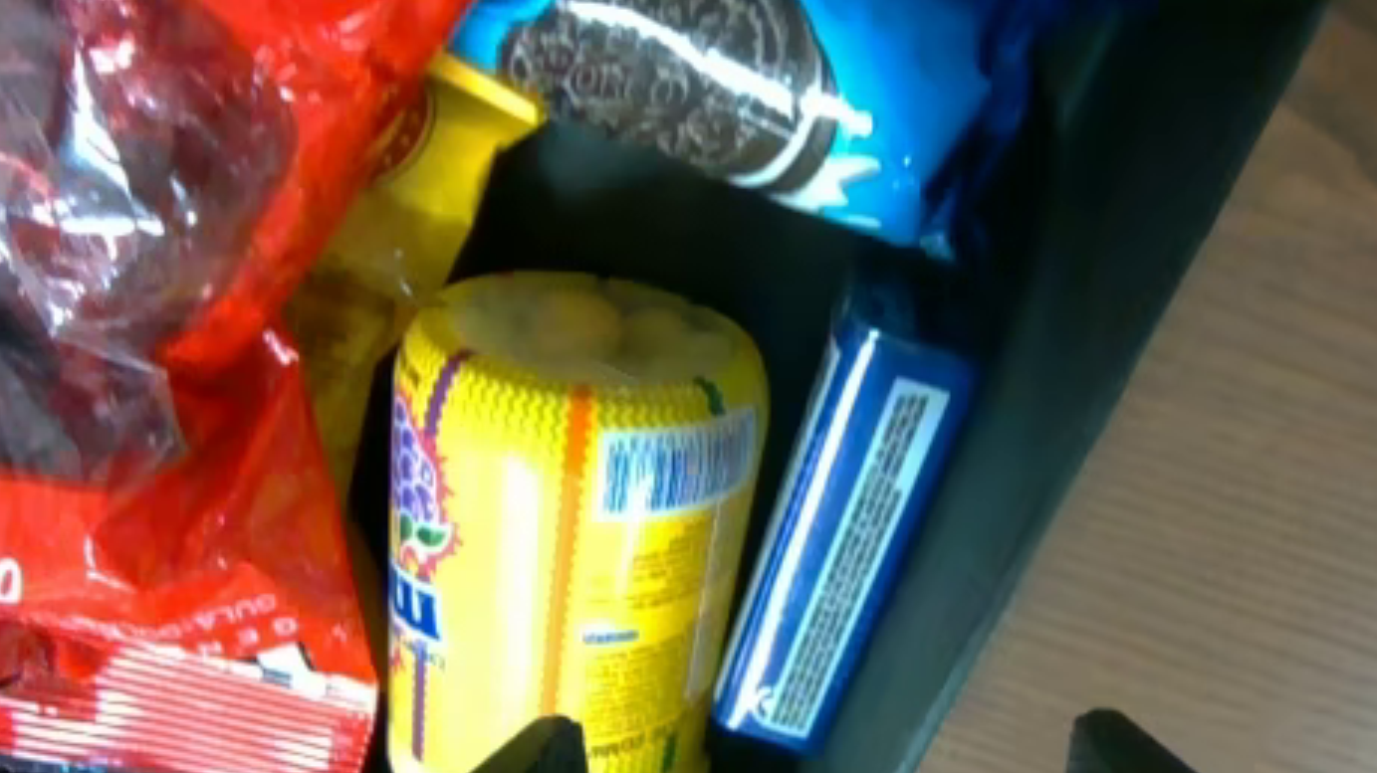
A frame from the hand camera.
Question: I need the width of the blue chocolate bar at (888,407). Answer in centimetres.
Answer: 2.0 centimeters.

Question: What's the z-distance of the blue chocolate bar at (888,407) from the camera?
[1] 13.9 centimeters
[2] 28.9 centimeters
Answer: 1

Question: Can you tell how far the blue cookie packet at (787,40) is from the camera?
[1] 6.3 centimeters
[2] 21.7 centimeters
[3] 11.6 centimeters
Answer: 3

